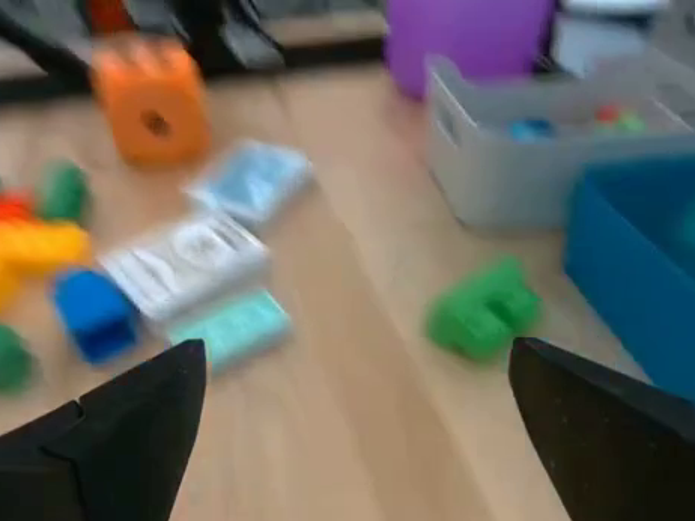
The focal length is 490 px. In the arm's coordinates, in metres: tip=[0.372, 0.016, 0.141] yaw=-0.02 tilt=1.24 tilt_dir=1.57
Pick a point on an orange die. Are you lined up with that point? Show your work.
Orange die: pixel (146, 80)
Spot straight below the gripper: below the picture
Offset right in the picture: about -0.144 m
Offset up in the picture: about 0.321 m
Picture right, in the arm's axes = (cos(yaw), sin(yaw)) = (cos(-0.02), sin(-0.02)) = (1.000, -0.020)
Picture up, in the arm's axes = (-sin(yaw), cos(yaw)) = (0.020, 1.000)
Move = offset right * picture right + offset up * picture up = -0.144 * (1.000, -0.020) + 0.321 * (0.020, 1.000) = (-0.138, 0.324) m
Target = tip + move = (0.372, 0.016) + (-0.138, 0.324) = (0.234, 0.340) m
Distance to move = sqrt((-0.138)^2 + 0.324^2) = 0.352 m
Lined up (within 0.02 m)? 0.352 >= 0.02, so no
